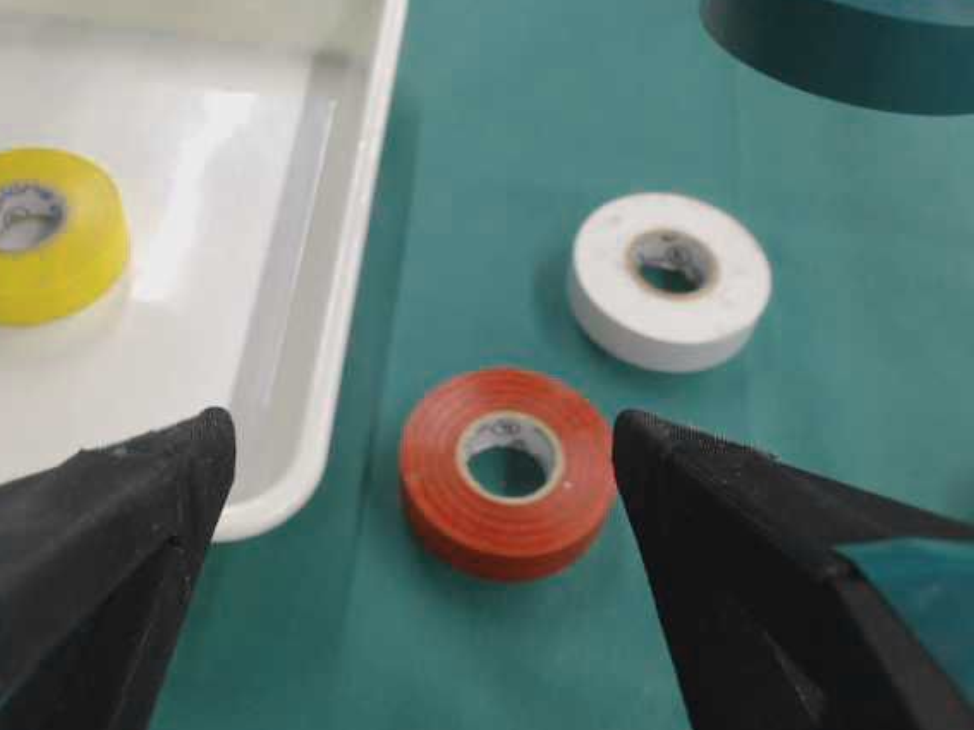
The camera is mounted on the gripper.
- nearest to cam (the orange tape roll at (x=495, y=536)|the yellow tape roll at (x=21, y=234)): orange tape roll
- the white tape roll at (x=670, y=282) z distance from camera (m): 0.44
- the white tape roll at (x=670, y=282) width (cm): 7
